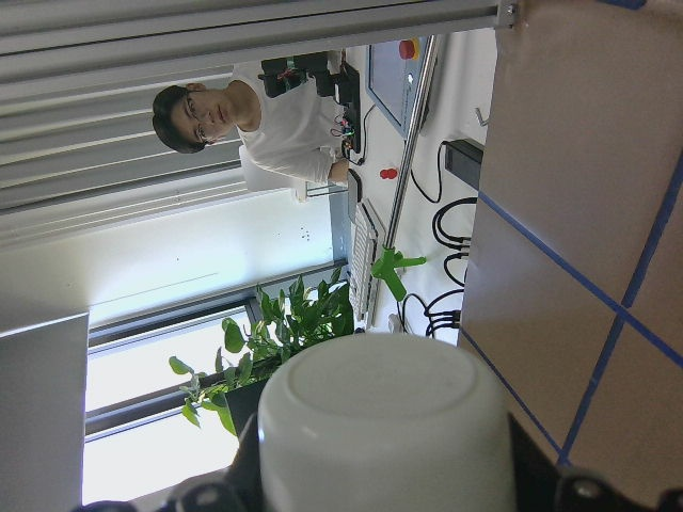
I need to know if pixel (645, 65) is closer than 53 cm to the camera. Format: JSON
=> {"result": true}
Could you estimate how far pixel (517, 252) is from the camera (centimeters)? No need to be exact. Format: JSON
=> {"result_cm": 59}
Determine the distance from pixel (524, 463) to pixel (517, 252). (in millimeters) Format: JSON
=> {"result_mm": 497}
